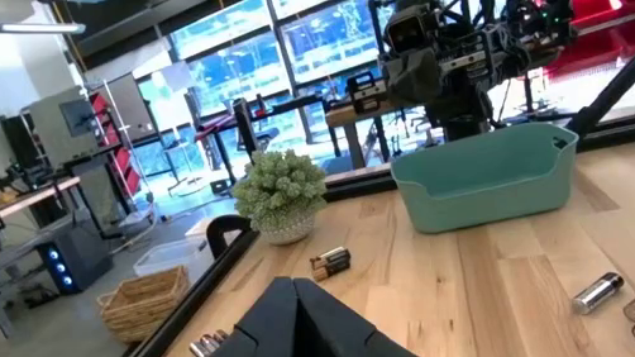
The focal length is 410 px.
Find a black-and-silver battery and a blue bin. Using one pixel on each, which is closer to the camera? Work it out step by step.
Black-and-silver battery: at (587, 300), depth ~ 32.1 cm
Blue bin: at (454, 196), depth ~ 49.1 cm
Depths: 32.1 < 49.1
Answer: black-and-silver battery
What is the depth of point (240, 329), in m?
0.075
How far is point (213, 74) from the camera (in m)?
4.653
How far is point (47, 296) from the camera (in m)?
3.473
